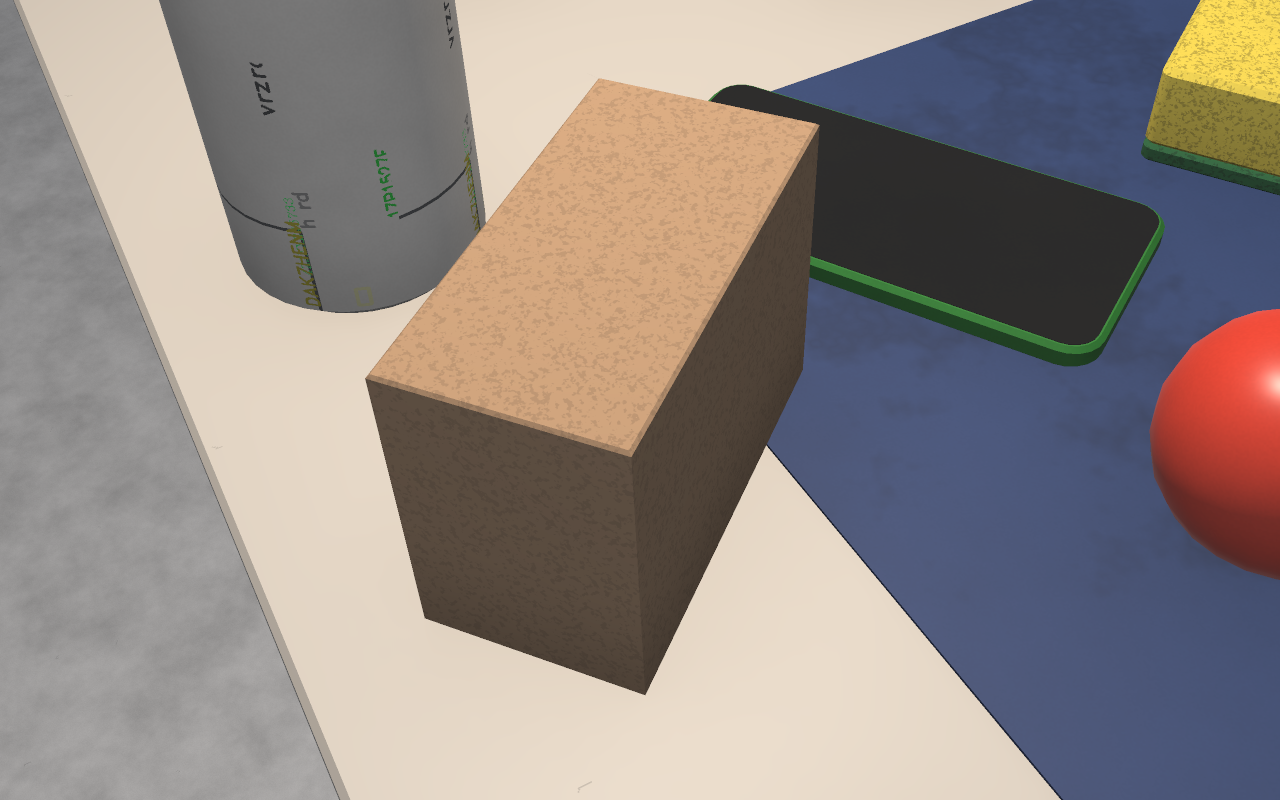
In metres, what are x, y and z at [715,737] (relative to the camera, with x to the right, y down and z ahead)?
(0.017, 0.078, 0.323)

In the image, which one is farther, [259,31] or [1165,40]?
[1165,40]

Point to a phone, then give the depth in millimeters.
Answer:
(968, 235), 430 millimeters

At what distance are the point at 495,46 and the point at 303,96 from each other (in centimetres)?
17.7

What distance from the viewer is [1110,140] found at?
0.47 m

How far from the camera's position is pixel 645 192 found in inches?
12.77

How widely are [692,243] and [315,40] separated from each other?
0.387 feet

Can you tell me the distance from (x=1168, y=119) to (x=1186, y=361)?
14.6 centimetres

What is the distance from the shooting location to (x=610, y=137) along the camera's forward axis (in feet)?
1.11

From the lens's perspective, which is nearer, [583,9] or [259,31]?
[259,31]

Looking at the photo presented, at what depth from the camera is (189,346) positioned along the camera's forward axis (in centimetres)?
42.1

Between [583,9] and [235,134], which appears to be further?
[583,9]

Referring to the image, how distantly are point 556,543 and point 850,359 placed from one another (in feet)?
0.46

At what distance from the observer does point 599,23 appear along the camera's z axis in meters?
0.54

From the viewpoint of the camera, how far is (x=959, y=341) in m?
0.41

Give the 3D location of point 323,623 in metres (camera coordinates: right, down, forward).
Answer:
(-0.079, 0.056, 0.349)

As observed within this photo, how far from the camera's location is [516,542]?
30.6 cm

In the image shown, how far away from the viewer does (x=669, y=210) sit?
31.9 centimetres
